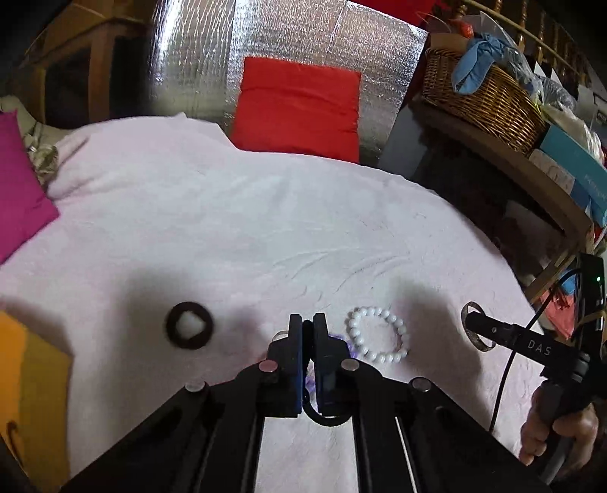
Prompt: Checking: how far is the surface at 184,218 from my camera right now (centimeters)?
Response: 28.0 cm.

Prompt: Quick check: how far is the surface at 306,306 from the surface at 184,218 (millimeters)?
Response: 198 mm.

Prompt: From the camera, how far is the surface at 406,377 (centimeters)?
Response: 18.6 cm.

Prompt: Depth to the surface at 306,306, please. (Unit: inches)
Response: 8.7 in.

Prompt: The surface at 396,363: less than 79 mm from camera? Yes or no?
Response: No.

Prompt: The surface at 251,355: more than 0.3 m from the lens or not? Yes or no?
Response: No.

